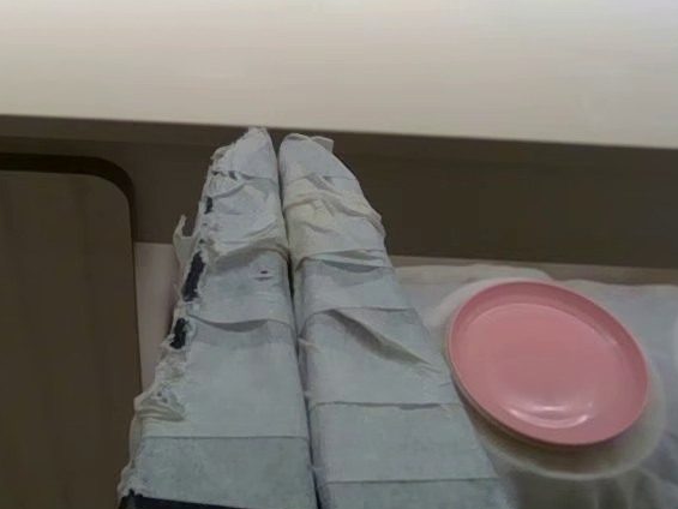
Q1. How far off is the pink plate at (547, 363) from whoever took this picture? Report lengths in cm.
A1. 86.3 centimeters

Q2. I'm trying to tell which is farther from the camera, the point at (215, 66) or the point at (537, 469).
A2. the point at (537, 469)

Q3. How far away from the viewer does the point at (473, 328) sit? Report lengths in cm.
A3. 87.7 centimeters

